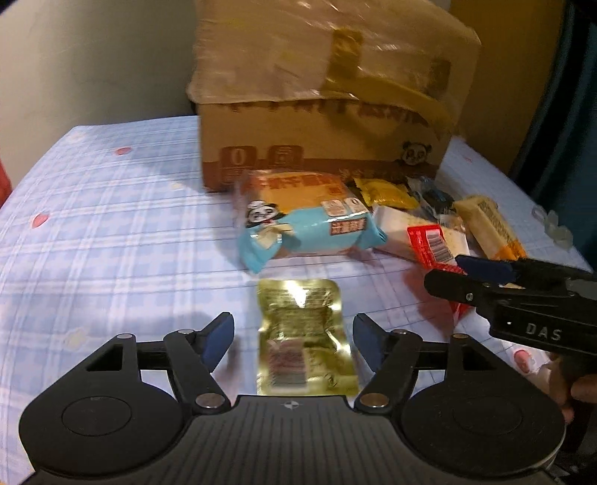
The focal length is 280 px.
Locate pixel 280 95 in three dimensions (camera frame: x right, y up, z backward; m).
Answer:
(-0.009, 0.131, -0.208)

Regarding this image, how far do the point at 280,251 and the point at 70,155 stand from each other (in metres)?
0.392

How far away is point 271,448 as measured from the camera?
4.5cm

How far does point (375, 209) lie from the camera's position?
10.22 inches

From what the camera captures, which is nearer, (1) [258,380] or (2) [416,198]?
(1) [258,380]

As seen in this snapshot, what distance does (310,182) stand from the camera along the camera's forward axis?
0.232 meters

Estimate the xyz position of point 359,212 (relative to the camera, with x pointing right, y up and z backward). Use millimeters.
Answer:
(52, 29, -207)

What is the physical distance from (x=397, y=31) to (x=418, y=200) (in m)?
0.191

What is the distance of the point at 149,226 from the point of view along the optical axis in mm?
229

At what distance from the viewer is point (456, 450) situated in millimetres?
38

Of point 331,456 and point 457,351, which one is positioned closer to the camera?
point 331,456

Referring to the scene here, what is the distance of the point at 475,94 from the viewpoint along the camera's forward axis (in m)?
0.506

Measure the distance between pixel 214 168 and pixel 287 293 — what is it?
0.147 m

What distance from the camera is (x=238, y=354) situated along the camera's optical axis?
0.161 meters

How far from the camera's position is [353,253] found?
23.3cm

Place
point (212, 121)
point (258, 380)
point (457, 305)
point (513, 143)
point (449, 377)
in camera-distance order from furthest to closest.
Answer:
point (513, 143)
point (212, 121)
point (457, 305)
point (258, 380)
point (449, 377)

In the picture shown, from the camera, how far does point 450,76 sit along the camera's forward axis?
0.709ft

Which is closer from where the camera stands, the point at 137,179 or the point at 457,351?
the point at 457,351

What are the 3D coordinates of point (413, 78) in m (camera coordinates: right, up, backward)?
(0.120, 0.169, -0.215)

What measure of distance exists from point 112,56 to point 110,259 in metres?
1.135

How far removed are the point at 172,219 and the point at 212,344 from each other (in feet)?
0.539

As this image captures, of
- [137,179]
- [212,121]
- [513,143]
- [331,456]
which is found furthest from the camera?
[513,143]

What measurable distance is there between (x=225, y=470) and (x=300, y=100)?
0.811 ft
